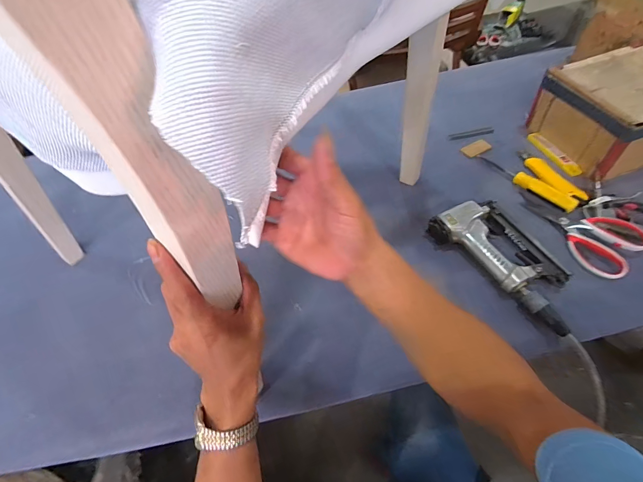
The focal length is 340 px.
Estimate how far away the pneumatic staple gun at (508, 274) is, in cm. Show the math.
Endpoints: (427, 225), (571, 332)
Real size ≈ 29.1 cm
Size in the image = √((571 - 427)² + (332 - 225)²) = 179 px
Distance = focal length · real size / size in the image = 340 · 29.1 / 179 = 55.3 cm
